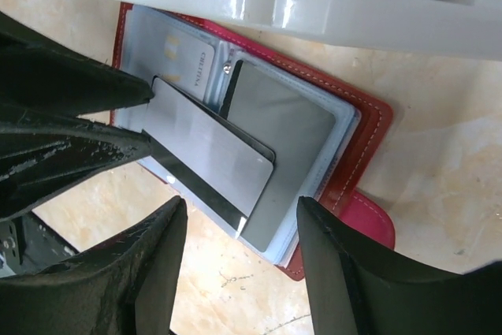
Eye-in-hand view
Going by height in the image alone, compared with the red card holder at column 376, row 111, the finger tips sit lower.
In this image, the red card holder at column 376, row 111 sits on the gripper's right.
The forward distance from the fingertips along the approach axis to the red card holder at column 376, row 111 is 0.8 inches.
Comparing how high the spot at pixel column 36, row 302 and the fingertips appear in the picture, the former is lower.
